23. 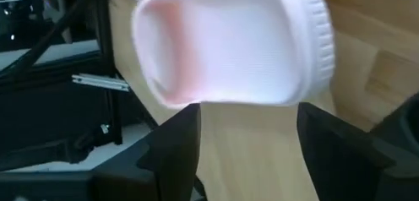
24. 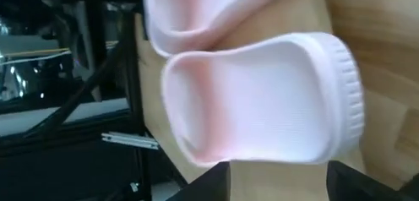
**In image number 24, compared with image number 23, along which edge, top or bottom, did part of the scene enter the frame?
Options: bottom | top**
top

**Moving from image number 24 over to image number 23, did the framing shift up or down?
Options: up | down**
down

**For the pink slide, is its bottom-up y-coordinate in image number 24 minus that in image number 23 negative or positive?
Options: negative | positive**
negative

